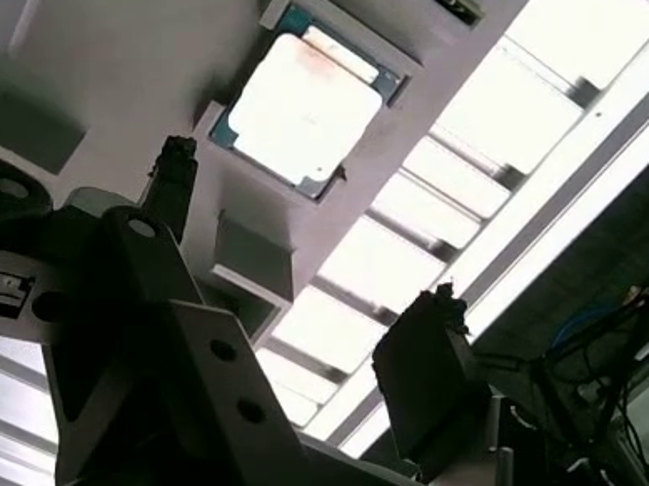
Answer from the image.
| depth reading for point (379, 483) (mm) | 86 |
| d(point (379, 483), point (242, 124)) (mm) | 169 |
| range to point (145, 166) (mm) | 253 |
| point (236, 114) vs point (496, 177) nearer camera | point (236, 114) |
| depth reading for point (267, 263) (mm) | 253 |
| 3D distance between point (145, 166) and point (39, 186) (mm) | 152 |
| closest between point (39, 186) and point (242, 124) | point (39, 186) |
